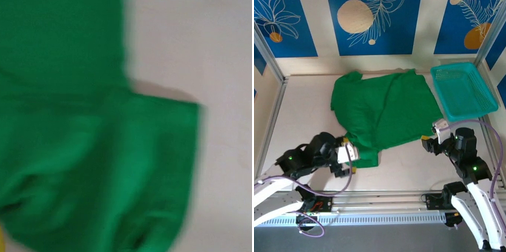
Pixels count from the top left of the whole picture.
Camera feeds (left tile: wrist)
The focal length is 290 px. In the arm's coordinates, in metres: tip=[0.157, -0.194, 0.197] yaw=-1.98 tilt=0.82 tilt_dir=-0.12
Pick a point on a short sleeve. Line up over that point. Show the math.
Short sleeve: pixel (128, 194)
Spot straight below the gripper: (209, 227)
Error right in the image ≈ -0.071 m
Error up in the image ≈ 0.031 m
Image right, in the arm's axes = (cos(yaw), sin(yaw)) = (cos(-1.98), sin(-1.98)) = (-0.398, -0.917)
Image up, in the arm's axes = (-sin(yaw), cos(yaw)) = (0.917, -0.398)
Move = error right * image right + error up * image up = -0.071 * (-0.398, -0.917) + 0.031 * (0.917, -0.398) = (0.057, 0.053) m
New position = tip + move = (0.157, -0.194) + (0.057, 0.053) = (0.214, -0.141) m
Length of the move = sqrt(0.057^2 + 0.053^2) = 0.078 m
Lined up to begin with (within 0.02 m)? 0.078 >= 0.02, so no
